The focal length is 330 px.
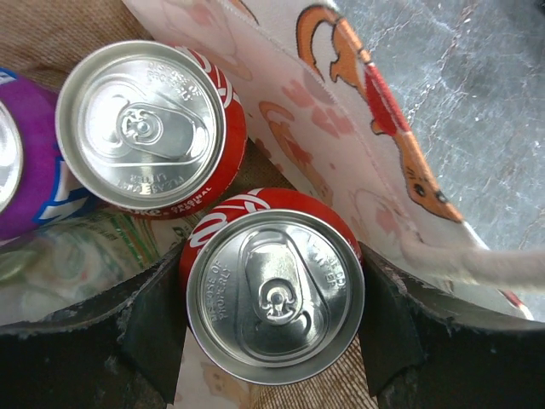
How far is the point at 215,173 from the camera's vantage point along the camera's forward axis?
113 millimetres

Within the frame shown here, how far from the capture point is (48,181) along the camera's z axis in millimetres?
114

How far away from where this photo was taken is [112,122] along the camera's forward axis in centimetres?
10.5

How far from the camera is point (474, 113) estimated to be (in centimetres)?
23.1

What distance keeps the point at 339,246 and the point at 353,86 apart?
0.047m

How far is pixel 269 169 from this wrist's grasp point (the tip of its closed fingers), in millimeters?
84

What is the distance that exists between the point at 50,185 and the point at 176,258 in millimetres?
51

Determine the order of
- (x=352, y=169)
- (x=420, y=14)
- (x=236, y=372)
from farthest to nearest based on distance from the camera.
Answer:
(x=420, y=14), (x=352, y=169), (x=236, y=372)

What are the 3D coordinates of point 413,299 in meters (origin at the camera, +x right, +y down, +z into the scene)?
(0.034, 0.024, 0.082)

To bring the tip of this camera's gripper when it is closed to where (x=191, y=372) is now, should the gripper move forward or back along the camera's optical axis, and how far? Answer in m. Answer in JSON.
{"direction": "forward", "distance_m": 0.030}

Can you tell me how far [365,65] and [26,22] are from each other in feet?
0.410

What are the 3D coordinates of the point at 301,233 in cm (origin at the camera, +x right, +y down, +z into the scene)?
(0.7, 0.9, 10.0)

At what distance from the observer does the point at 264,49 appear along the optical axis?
112 millimetres

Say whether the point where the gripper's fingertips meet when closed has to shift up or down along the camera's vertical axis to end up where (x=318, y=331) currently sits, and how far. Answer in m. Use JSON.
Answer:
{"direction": "down", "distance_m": 0.020}

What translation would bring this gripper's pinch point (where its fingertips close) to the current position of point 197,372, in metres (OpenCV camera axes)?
(-0.042, 0.073, 0.031)

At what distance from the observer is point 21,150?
0.352 feet

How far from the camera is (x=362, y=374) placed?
0.138 m

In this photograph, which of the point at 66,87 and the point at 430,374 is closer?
the point at 430,374

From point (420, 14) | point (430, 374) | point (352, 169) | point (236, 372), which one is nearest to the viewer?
point (430, 374)

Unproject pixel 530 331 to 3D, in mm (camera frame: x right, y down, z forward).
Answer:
(33, 17, 43)

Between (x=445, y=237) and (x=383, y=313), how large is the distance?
0.090ft

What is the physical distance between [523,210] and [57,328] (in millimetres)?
286

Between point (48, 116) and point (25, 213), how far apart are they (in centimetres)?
3.5

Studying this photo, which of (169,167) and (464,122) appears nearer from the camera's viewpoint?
(169,167)

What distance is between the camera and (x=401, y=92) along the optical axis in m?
0.226

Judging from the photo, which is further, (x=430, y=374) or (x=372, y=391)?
(x=372, y=391)

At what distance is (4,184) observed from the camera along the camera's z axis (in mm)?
107
